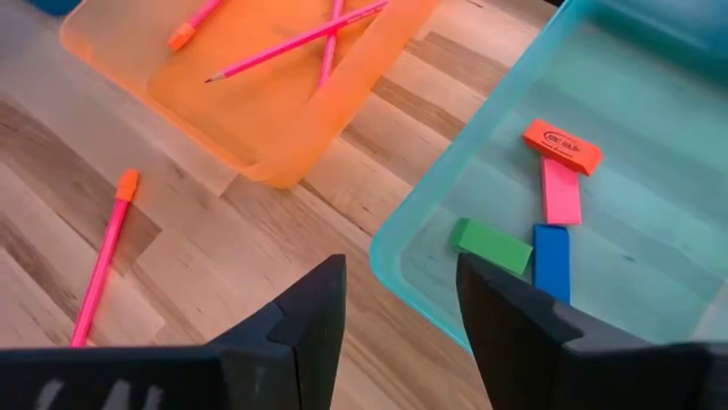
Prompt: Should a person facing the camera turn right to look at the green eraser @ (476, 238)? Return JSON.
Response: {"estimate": "no"}

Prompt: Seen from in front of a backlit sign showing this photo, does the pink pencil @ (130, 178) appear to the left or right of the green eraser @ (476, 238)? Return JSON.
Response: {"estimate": "left"}

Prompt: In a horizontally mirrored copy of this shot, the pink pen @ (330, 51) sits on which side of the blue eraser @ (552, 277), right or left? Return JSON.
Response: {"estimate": "right"}

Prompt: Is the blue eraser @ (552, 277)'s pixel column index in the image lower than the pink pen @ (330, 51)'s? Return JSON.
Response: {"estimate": "no"}

